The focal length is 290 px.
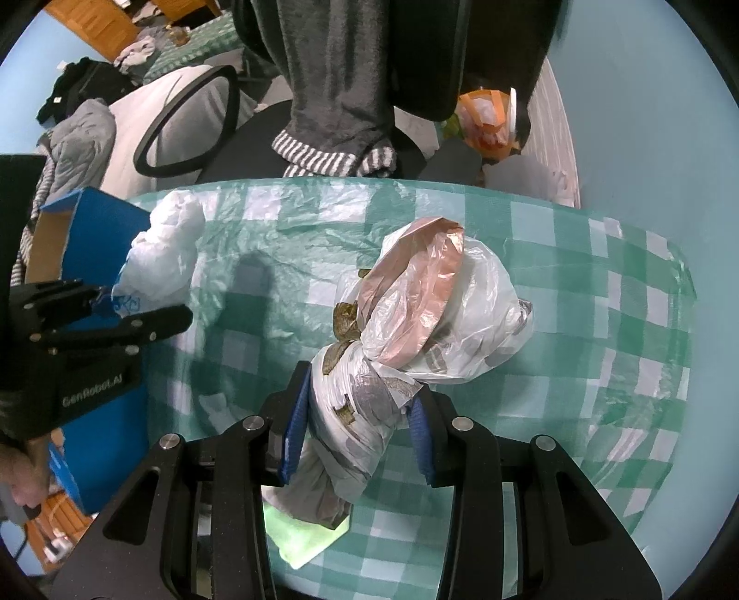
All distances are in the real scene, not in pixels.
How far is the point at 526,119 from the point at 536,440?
3.299 feet

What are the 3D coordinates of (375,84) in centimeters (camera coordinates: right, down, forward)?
(2.5, -30.6, 32.3)

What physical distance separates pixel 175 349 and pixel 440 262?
9.56 inches

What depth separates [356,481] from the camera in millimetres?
93

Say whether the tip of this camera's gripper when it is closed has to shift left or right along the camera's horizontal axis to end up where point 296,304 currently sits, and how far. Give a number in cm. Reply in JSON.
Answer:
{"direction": "left", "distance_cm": 4.5}

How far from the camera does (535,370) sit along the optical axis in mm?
161

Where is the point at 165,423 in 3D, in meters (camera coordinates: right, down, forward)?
(-0.192, 0.124, 0.217)

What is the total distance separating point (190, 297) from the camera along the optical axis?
22.3cm

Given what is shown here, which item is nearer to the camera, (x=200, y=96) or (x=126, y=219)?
(x=126, y=219)

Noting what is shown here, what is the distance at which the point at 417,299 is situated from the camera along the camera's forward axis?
94mm

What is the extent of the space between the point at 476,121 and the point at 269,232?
629 millimetres

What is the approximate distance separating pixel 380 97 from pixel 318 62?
0.128 m

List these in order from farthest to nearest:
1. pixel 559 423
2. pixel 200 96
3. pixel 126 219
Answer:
pixel 200 96
pixel 126 219
pixel 559 423

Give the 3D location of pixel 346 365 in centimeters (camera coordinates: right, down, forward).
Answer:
(-0.4, 2.4, 10.0)

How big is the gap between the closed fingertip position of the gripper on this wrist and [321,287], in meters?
0.086

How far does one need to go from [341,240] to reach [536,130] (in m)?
0.854

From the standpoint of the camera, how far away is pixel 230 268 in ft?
0.711

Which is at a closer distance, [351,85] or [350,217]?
[350,217]

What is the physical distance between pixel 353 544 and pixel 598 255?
0.299 meters

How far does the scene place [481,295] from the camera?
0.293ft

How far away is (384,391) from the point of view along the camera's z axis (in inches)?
3.65

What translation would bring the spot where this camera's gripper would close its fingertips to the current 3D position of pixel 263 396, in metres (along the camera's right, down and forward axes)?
(-0.072, 0.037, 0.070)

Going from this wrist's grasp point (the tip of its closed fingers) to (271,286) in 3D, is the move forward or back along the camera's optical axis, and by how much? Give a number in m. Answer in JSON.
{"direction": "forward", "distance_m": 0.077}

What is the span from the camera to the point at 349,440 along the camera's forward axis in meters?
0.092

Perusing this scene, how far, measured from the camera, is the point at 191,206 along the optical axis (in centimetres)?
14.6

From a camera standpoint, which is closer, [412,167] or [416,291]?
[416,291]

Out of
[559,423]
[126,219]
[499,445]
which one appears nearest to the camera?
[499,445]
